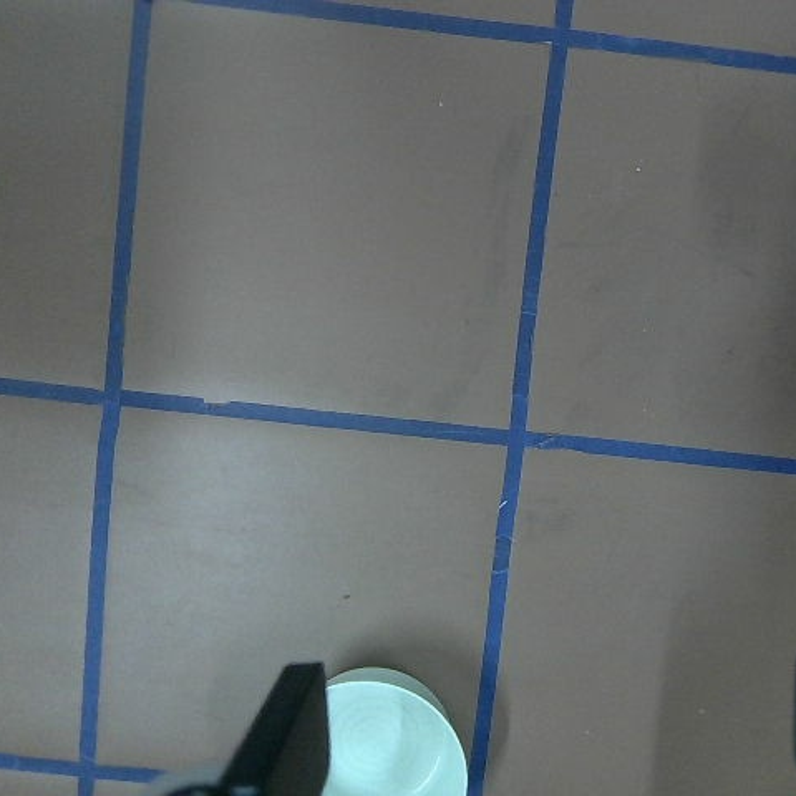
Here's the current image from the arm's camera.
Q1. In the tool frame, what's the up-or-down component of the offset to the mint-green bowl at (387, 740) from the tool axis, in centimeters?
A1. 19.4 centimeters down in the tool frame.

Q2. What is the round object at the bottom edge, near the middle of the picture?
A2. A mint-green bowl

Q3. Which way is the mint-green bowl at (387, 740) from the gripper, left or right?
A3. Left, that's it.

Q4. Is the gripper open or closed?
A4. It looks open

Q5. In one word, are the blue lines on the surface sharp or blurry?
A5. Sharp

